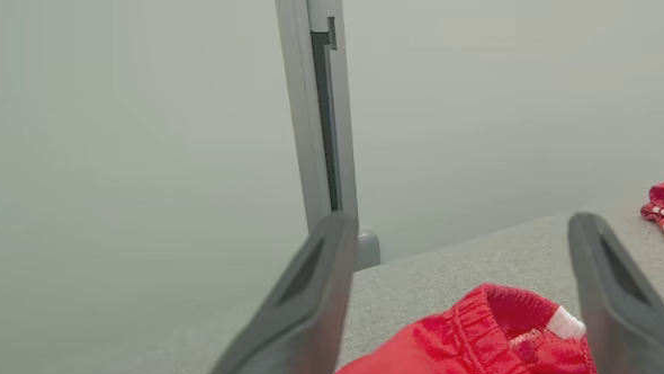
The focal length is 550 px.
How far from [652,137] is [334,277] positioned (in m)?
0.84

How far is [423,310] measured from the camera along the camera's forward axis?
0.34 meters

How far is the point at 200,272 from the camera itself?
2.171ft

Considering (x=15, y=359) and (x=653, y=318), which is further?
(x=15, y=359)

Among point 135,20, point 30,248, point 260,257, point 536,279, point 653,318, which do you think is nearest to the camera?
point 653,318

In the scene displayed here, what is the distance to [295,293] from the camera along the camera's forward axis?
89mm

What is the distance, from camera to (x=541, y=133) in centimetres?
71.5

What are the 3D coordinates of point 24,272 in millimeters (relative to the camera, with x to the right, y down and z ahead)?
(-289, 83, 615)

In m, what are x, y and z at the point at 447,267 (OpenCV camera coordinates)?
(0.082, 0.058, 0.387)

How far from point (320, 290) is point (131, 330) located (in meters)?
0.63

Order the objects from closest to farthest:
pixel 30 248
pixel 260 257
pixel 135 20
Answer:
pixel 135 20 → pixel 30 248 → pixel 260 257

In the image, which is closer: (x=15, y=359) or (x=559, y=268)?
(x=559, y=268)

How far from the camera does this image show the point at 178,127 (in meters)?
0.60

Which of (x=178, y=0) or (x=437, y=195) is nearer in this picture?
(x=178, y=0)

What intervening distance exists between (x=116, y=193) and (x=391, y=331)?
1.247 feet

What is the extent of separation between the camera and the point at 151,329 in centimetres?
66.9

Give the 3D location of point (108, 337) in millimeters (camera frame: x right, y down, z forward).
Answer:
(-231, 162, 662)

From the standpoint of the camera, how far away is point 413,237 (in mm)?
726

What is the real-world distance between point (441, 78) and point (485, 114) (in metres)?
0.08

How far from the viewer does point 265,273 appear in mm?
681

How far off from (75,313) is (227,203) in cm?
18.7

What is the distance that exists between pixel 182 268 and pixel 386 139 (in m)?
0.26

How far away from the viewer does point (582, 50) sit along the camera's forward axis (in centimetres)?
68.0
